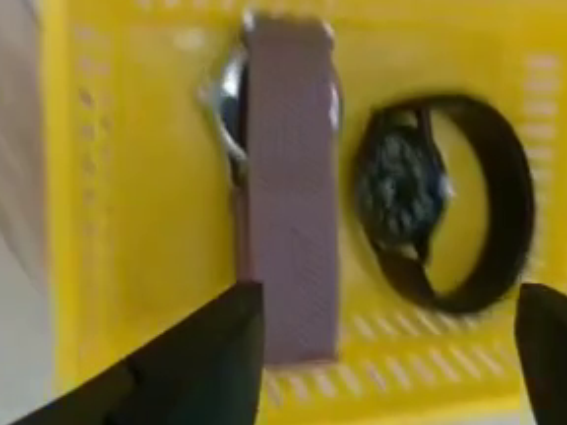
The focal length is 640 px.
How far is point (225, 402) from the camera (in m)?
0.080
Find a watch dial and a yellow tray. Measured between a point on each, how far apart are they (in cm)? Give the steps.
Watch dial: at (398, 183), depth: about 18.6 cm
Yellow tray: at (538, 32), depth: about 19.4 cm
Offset in the image plane: about 6.3 cm
Depth offset = 19.4 - 18.6 = 0.8 cm
Total distance = sqrt(offset in the image plane^2 + depth offset^2) = sqrt(6.3^2 + 0.8^2) = 6.4 cm
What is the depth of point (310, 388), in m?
0.177
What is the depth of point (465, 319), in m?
0.203
